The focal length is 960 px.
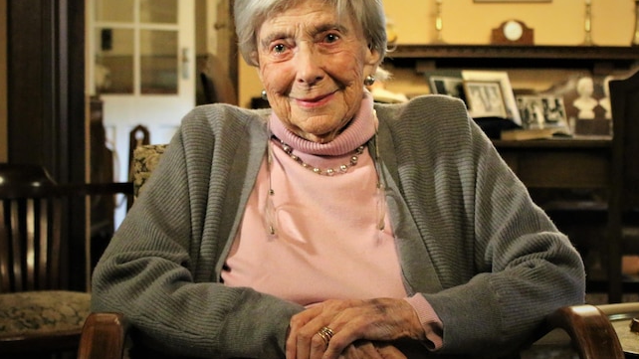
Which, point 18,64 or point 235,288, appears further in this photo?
point 18,64

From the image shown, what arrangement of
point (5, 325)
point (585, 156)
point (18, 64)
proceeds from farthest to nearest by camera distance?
point (585, 156) → point (18, 64) → point (5, 325)

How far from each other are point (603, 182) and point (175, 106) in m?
4.09

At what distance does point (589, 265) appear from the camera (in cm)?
517

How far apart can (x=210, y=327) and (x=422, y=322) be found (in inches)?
12.1

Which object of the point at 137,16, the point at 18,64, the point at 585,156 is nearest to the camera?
the point at 18,64

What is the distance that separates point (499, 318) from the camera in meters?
1.42

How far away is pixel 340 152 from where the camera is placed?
165 cm

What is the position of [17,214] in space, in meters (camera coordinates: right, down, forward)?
(-0.82, 0.09, 2.64)

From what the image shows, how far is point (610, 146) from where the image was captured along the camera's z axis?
377 cm

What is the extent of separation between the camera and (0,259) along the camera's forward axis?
2619mm

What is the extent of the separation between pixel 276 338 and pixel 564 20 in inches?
182

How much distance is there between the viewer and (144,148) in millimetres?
1959

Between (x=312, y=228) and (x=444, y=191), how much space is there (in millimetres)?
231

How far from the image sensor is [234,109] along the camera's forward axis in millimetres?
1712

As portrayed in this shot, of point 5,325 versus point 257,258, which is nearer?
point 257,258

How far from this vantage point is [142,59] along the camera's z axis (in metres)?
7.34

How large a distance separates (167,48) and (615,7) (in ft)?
11.2

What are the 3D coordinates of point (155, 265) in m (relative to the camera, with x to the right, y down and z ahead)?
(-0.25, 0.13, 1.46)

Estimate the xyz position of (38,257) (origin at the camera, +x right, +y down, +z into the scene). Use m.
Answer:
(-0.77, 0.21, 2.68)

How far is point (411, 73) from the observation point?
558 cm

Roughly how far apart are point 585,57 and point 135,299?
4.53 meters
